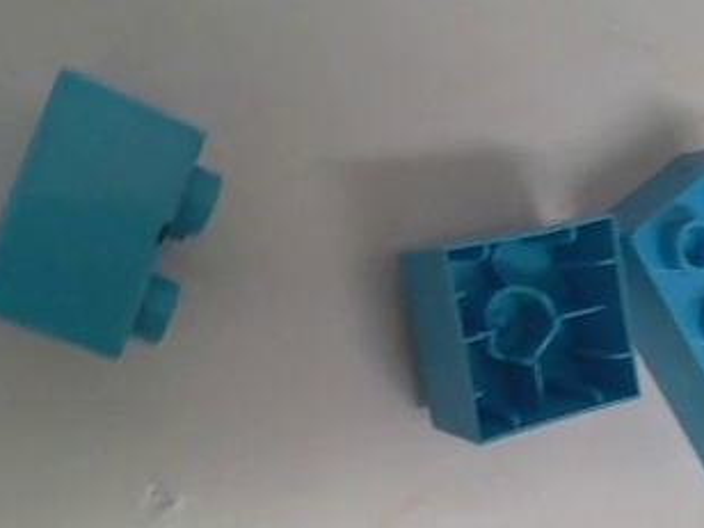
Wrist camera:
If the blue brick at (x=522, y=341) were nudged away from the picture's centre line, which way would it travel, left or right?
Right.

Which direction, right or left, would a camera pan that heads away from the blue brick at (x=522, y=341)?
Left.

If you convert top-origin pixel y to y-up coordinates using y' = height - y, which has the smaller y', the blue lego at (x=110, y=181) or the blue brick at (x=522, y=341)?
The blue brick.

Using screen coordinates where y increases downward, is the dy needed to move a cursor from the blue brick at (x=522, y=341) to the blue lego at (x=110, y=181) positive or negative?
Negative.

